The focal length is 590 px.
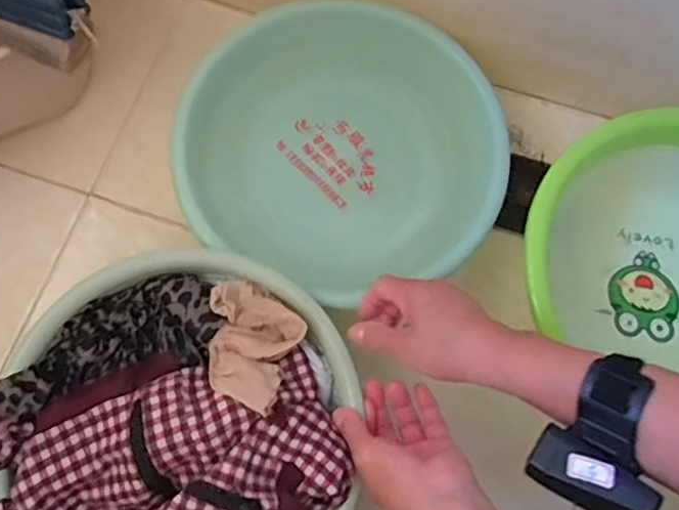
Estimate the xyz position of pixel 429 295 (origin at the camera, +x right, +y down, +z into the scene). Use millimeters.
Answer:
(69, 29, 464)

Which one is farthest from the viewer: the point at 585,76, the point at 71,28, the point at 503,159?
the point at 585,76

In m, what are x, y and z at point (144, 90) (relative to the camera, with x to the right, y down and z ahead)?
(-0.247, -0.208, 0.711)

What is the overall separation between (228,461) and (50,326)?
0.669 ft

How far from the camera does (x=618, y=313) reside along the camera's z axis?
691 millimetres

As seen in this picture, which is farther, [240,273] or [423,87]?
[423,87]

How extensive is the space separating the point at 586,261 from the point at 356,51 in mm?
367

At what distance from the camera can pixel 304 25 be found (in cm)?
64.7

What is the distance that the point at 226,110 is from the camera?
642mm

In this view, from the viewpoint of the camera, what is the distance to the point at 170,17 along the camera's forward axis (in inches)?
28.71

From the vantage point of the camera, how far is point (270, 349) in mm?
526

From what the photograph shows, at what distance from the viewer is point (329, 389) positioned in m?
0.54

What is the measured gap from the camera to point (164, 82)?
2.347 feet

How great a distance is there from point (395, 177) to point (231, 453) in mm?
352

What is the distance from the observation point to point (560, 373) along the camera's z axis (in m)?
0.41

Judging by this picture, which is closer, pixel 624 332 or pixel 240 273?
pixel 240 273

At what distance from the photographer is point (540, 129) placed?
741 mm

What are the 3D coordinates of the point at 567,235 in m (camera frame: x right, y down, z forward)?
(0.270, -0.027, 0.717)

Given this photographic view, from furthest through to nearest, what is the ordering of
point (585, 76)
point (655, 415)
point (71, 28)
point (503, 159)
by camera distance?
point (585, 76) → point (503, 159) → point (71, 28) → point (655, 415)

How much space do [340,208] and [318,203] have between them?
26mm

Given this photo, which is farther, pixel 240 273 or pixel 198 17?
pixel 198 17

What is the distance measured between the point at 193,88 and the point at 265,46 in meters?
0.10

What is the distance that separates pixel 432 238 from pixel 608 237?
0.750ft
